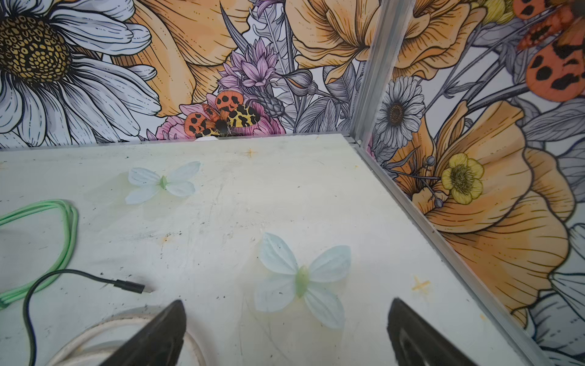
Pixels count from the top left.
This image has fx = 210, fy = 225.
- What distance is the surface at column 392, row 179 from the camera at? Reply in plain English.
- Maybe 41.9cm.
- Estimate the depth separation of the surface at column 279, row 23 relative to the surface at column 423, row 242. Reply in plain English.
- Approximately 9.2cm.
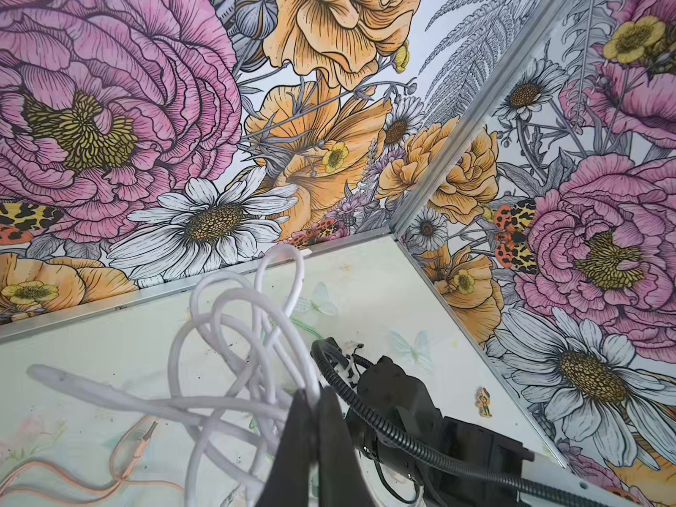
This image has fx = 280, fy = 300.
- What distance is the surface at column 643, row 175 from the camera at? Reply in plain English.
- Maybe 50.7cm.
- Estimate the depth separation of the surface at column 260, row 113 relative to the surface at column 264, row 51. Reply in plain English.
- Approximately 5.7cm.
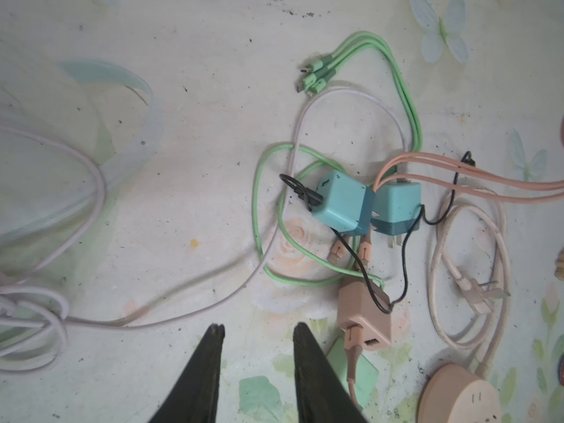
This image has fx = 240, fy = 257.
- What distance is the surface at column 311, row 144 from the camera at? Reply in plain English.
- Maybe 22.5cm.
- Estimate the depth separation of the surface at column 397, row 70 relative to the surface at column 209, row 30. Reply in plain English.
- Approximately 8.4cm.
